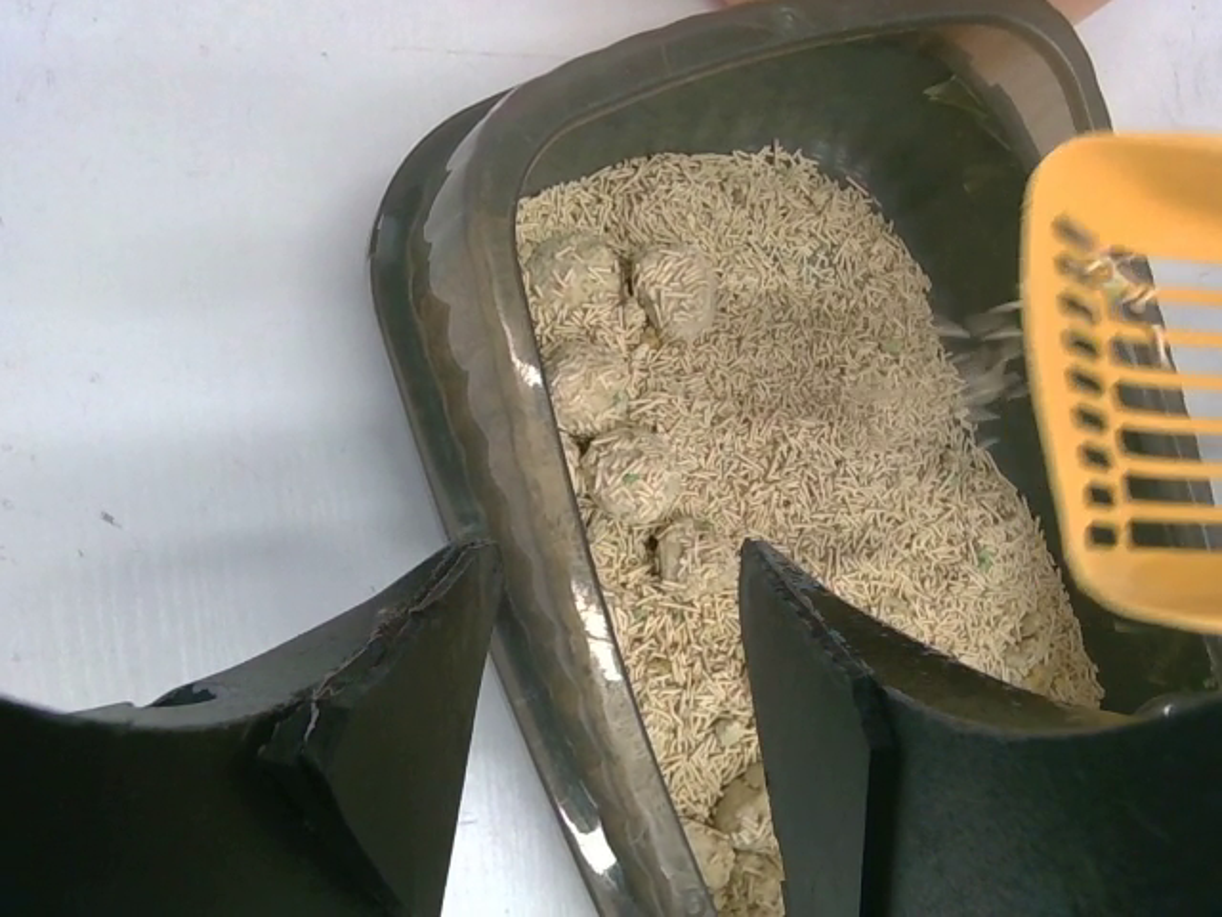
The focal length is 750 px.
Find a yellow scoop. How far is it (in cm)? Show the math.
Position in the image: (1121, 218)
Edge pixels: (1121, 134), (1121, 614)
Apparent size = 614 − 134 = 480 px
Physical size ≈ 10.0 cm
Depth = focal length × physical size ÷ apparent size = 750 × 10.0 ÷ 480 = 15.6 cm
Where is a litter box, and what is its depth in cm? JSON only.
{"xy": [930, 104], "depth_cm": 29.1}
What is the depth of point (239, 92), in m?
0.27
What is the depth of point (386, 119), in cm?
28.6
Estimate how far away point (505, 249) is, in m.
0.18
